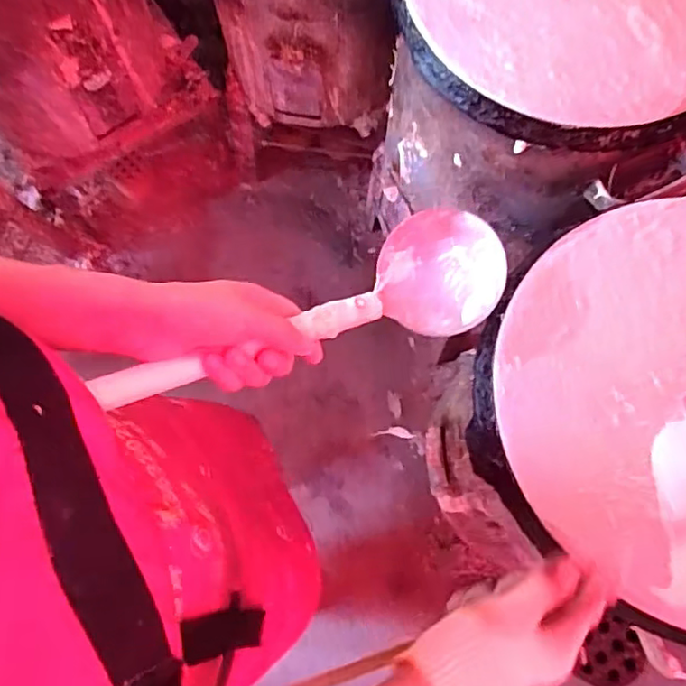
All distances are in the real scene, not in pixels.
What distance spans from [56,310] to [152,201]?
131.0 cm

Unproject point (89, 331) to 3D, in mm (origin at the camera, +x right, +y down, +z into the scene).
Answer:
(-152, -7, 367)

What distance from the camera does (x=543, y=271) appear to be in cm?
59.6

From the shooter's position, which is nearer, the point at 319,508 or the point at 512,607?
the point at 512,607

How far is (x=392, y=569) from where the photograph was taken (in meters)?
1.316

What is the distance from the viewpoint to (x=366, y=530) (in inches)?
54.23

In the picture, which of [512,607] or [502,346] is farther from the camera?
[502,346]

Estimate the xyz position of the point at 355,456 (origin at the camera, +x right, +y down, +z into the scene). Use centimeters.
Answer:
(2.5, 25.6, 143.7)

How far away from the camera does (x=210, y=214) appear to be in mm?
1600

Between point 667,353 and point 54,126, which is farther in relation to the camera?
point 54,126

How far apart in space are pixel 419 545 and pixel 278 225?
829 millimetres

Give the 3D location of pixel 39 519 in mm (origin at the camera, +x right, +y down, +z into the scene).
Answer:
(-135, 79, 274)

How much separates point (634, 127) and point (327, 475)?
100.9 centimetres

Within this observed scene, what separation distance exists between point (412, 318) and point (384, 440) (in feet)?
3.176

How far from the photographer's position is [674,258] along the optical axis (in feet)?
1.976

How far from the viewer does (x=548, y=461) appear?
552mm

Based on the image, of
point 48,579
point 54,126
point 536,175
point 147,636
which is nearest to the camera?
point 48,579

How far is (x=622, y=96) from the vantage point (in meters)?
0.644

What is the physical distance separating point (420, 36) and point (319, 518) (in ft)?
3.408

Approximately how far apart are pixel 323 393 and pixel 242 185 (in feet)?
1.886

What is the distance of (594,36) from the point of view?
66.1cm

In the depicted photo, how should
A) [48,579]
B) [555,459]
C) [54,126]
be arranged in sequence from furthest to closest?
[54,126], [555,459], [48,579]

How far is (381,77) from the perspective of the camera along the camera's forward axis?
3.842ft
